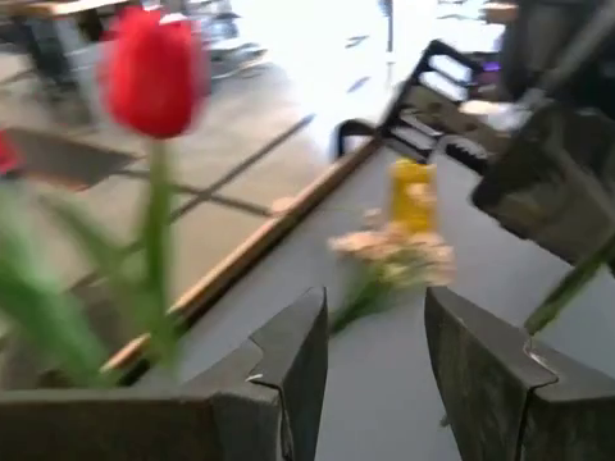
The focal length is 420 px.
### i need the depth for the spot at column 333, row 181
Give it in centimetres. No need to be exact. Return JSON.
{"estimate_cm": 68}

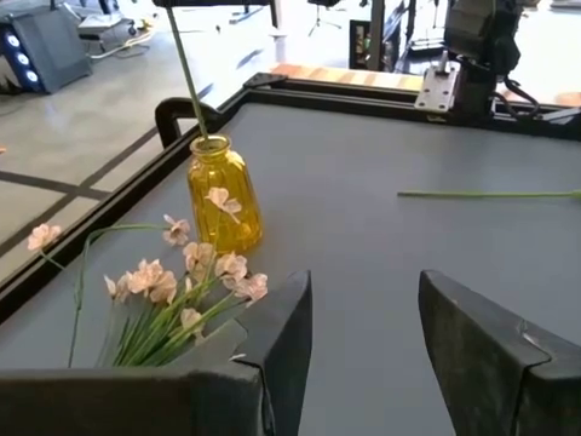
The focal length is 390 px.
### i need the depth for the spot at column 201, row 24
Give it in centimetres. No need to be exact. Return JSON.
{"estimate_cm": 411}

